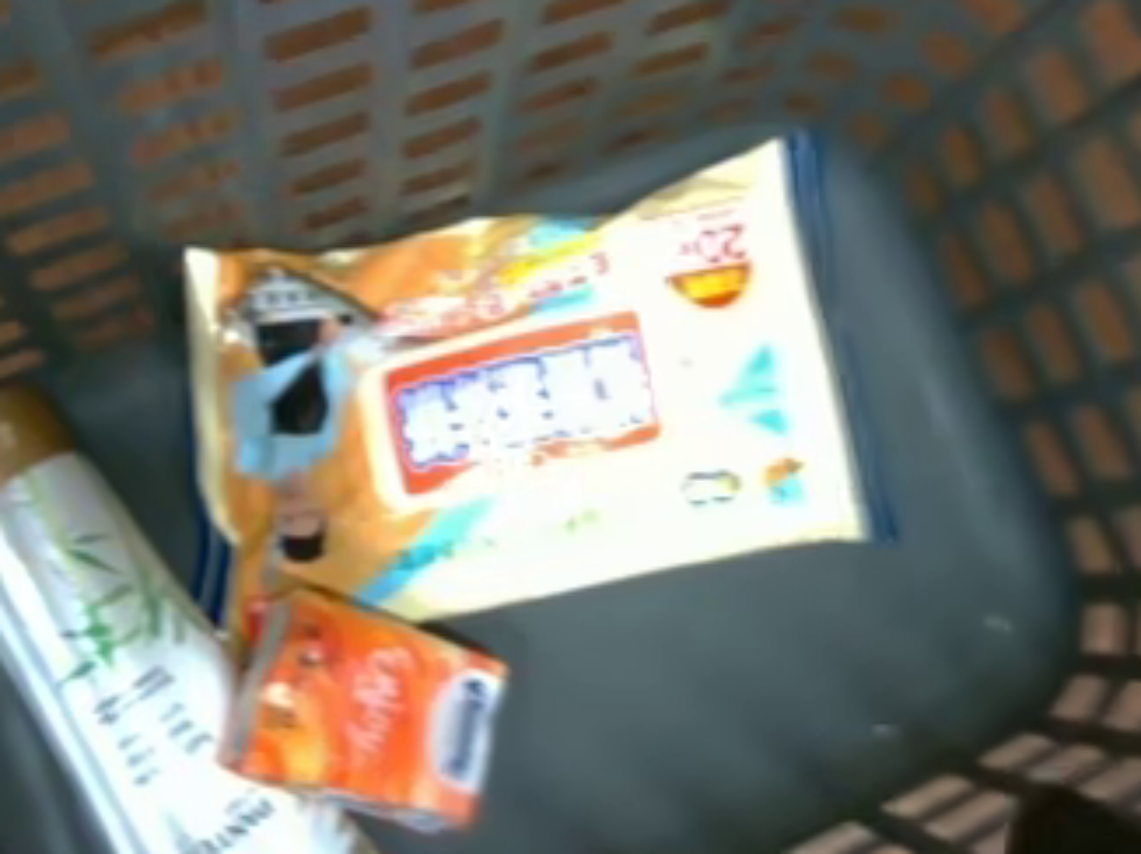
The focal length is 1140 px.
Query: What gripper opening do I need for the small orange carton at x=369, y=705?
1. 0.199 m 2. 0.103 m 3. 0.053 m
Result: 3. 0.053 m
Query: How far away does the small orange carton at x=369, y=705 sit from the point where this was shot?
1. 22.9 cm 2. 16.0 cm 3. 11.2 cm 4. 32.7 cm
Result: 4. 32.7 cm
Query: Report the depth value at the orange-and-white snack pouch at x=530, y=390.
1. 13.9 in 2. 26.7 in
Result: 1. 13.9 in
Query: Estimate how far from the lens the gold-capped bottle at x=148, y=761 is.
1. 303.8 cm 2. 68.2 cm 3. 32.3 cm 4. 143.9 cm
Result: 3. 32.3 cm
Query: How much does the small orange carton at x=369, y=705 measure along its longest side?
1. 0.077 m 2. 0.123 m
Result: 1. 0.077 m
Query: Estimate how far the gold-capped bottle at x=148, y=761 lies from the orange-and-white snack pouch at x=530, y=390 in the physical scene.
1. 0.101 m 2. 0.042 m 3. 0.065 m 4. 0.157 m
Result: 4. 0.157 m
